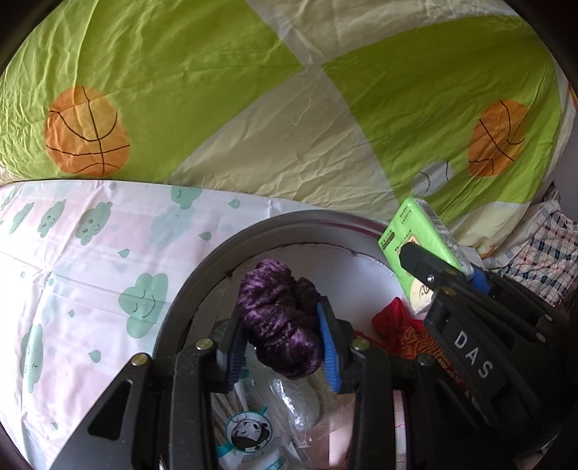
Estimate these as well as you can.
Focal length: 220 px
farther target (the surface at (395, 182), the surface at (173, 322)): the surface at (395, 182)
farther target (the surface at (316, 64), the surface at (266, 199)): the surface at (266, 199)
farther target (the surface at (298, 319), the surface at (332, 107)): the surface at (332, 107)
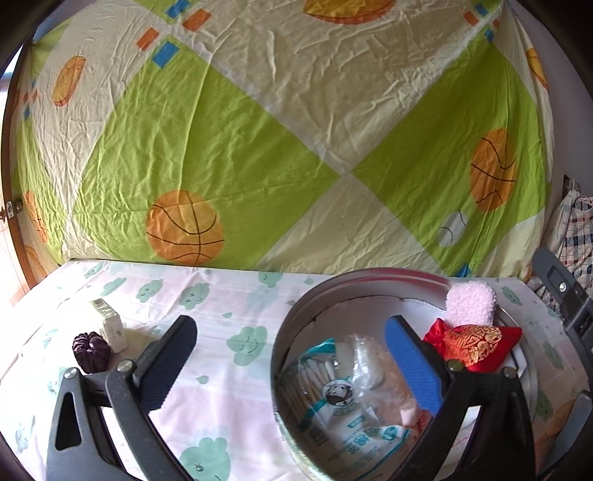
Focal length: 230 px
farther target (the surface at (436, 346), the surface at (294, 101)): the surface at (294, 101)
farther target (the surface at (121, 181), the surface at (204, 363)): the surface at (121, 181)
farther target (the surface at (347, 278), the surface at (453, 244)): the surface at (453, 244)
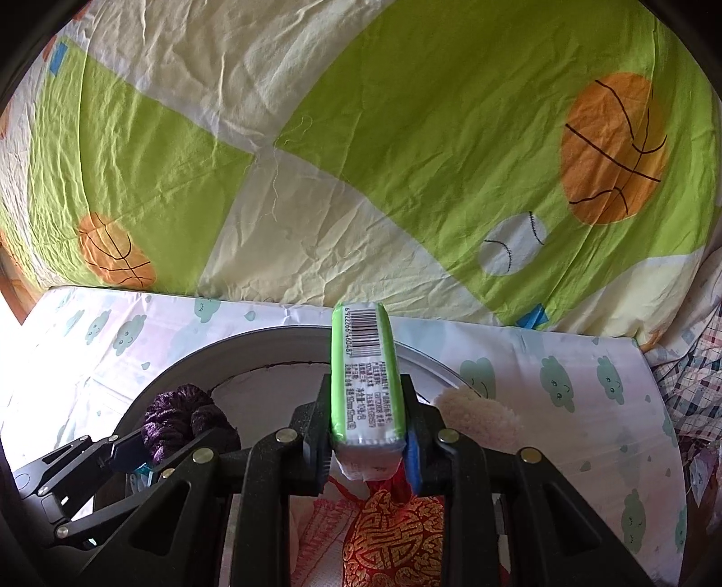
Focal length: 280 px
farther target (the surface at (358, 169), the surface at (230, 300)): the surface at (230, 300)
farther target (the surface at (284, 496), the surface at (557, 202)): the surface at (557, 202)
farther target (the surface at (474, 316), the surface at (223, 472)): the surface at (474, 316)
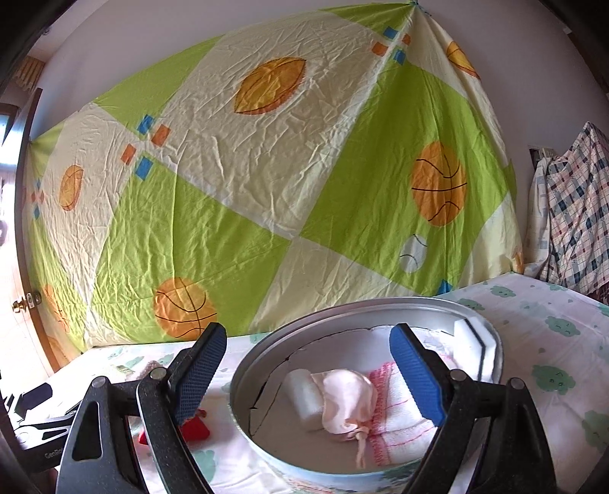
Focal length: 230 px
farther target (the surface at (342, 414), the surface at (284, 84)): the surface at (284, 84)
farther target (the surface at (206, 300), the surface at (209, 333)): the surface at (206, 300)
